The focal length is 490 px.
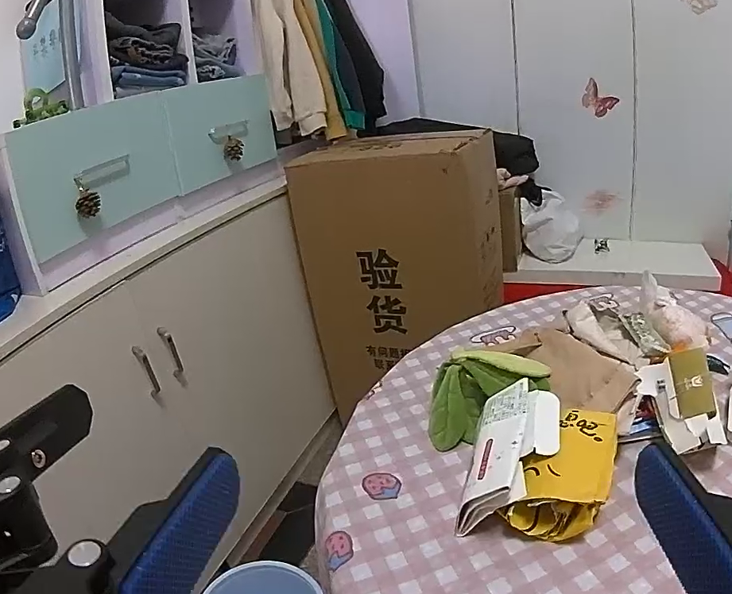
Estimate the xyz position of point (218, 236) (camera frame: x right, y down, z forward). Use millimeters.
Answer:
(-310, -126, 987)

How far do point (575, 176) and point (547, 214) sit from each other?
0.244m

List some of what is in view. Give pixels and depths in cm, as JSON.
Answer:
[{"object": "yellow bag", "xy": [567, 480], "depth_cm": 25.9}, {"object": "trash", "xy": [602, 399], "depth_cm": 31.9}, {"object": "round tabletop", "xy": [595, 581], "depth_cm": 22.7}, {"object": "white carton", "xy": [505, 447], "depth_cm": 28.2}, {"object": "green cloth", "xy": [464, 392], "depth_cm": 37.6}]

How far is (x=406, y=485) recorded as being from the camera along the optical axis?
0.337m

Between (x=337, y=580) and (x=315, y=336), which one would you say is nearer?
(x=337, y=580)

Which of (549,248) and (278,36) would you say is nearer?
(278,36)

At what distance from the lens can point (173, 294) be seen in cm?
88.4

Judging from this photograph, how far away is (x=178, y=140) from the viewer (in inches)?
37.90

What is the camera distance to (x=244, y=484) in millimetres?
1073

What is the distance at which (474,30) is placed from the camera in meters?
1.418

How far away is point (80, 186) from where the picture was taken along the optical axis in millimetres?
765

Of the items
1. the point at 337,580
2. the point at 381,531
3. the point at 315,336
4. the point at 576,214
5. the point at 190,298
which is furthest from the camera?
the point at 576,214

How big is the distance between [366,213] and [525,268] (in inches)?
22.52

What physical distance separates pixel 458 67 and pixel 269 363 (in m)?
1.115

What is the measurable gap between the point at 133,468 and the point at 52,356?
0.864 feet

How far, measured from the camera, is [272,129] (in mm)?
1226

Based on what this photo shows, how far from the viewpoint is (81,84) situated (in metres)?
0.773

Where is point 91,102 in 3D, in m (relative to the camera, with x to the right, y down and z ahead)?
(-0.551, -0.375, 0.800)
